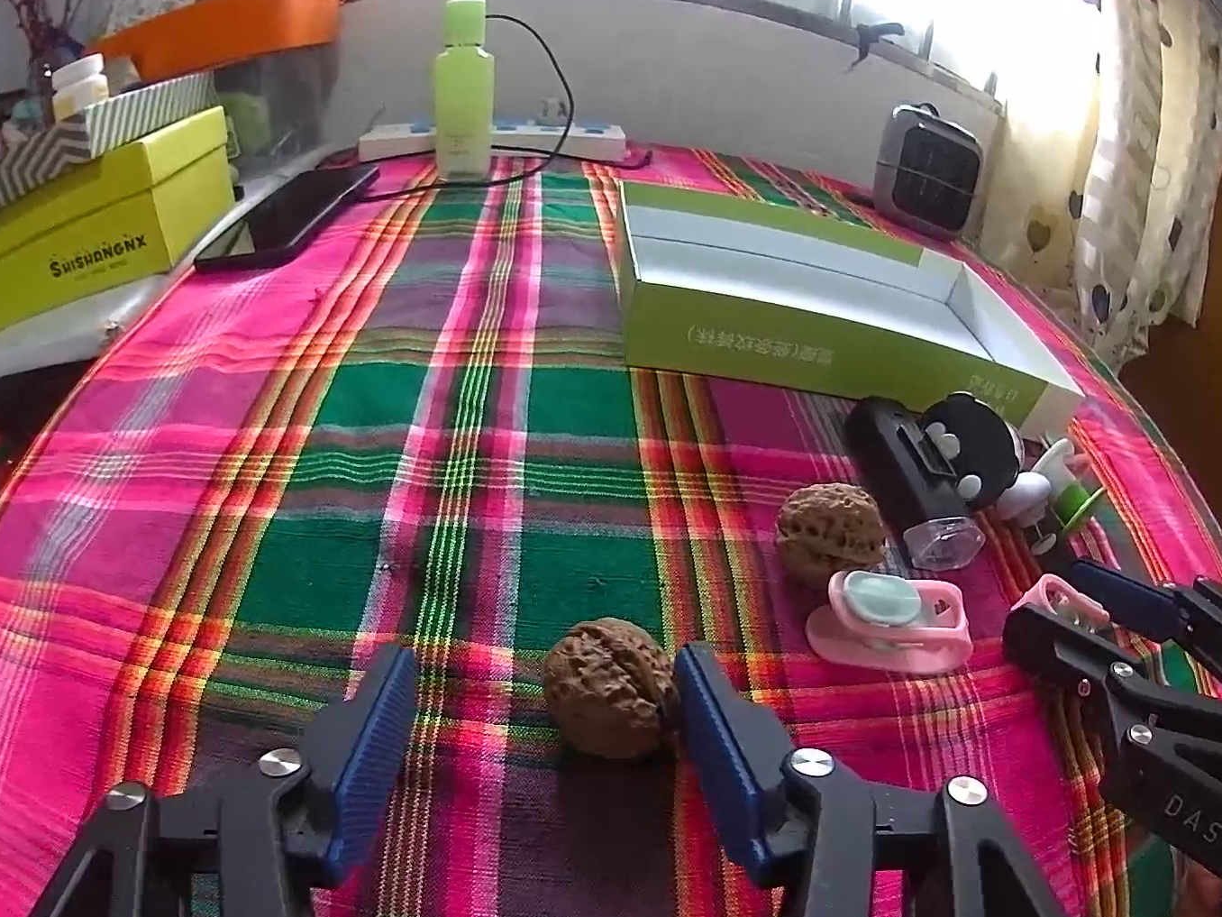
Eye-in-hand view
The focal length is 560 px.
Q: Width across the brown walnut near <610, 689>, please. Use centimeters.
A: Approximately 2.8 centimeters.
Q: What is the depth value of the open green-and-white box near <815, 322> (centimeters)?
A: Approximately 17.7 centimeters.
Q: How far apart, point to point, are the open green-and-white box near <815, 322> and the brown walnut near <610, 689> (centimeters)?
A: Approximately 15.2 centimeters.
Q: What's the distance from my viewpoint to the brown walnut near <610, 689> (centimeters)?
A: Approximately 10.9 centimeters.
